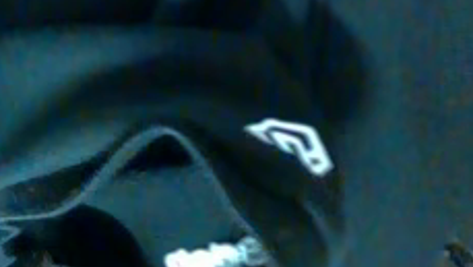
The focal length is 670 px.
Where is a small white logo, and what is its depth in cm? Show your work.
Location: (290, 135)
Opposite edges: (264, 120), (334, 165)
Size in pixels = sqrt((334 - 264)^2 + (165 - 120)^2) = 83 px
Real size: about 1.9 cm
Distance from the camera = focal length * real size / size in pixels = 670 * 1.9 / 83 = 15.3 cm
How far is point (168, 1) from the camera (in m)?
0.172
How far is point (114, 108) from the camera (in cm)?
15.4
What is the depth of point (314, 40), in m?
0.178
